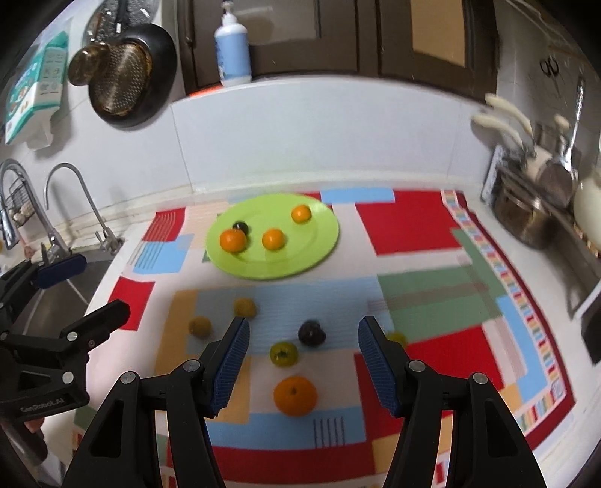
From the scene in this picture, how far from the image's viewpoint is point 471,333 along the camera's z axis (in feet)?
0.75

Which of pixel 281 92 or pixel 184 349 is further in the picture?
pixel 281 92

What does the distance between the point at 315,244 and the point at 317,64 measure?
14.20 inches

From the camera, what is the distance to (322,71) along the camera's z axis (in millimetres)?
348

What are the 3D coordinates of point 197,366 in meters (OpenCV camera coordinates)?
(-0.039, 0.040, 0.072)

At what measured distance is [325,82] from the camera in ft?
1.04

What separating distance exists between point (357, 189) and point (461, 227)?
0.23 meters

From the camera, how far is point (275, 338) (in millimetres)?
251

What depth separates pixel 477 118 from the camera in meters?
0.32

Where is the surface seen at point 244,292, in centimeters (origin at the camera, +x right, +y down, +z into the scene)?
(-8.0, 4.6, 30.1)

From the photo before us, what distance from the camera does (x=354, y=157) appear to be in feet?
1.39

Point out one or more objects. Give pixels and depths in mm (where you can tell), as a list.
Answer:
- dark fruit [240,226]: 368 mm
- kettle [533,210]
- green fruit [284,353]: 215 mm
- soap bottle [233,49]
- dark plum [311,332]: 230 mm
- green plate [316,248]: 339 mm

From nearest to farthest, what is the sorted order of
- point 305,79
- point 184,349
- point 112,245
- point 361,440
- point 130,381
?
1. point 130,381
2. point 361,440
3. point 184,349
4. point 305,79
5. point 112,245

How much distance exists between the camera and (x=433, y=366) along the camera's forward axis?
8.23 inches

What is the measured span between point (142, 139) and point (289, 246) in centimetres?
38.4

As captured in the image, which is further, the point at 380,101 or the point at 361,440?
the point at 380,101

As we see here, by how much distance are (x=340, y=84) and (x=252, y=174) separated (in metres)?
0.24

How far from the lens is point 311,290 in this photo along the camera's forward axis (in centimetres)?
29.9
